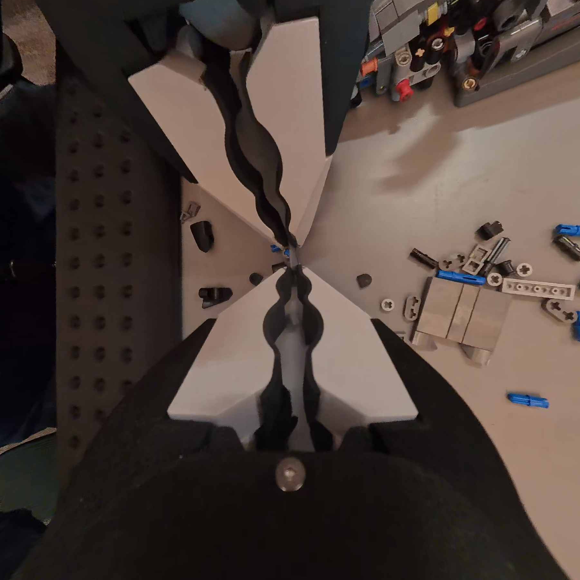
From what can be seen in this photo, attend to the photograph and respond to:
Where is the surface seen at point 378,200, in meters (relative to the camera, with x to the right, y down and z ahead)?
(0.055, -0.056, 0.163)

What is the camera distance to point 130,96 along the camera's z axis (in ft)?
0.297

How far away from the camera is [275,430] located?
0.557 ft

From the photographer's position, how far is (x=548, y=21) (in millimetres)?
110

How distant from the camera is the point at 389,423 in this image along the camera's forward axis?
6.2 cm

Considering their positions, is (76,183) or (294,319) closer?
(294,319)

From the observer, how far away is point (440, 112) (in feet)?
0.512

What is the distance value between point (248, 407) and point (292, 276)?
0.273 ft

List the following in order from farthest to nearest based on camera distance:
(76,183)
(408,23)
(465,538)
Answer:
(76,183), (408,23), (465,538)

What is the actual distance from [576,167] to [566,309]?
0.077 metres

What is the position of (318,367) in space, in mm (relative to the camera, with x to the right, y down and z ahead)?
(8, 23, 76)

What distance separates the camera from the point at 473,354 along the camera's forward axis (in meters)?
0.142

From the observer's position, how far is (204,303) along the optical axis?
0.185 meters

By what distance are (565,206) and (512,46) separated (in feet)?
0.273

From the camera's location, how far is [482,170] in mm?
149

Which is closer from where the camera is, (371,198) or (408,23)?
(408,23)

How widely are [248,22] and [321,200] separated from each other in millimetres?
93

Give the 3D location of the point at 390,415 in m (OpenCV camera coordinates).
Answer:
(0.025, 0.031, 0.063)

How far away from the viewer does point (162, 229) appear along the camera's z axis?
183 millimetres

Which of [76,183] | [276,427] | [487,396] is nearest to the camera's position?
[487,396]

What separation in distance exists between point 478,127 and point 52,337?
448 millimetres

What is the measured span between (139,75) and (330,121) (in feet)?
0.211
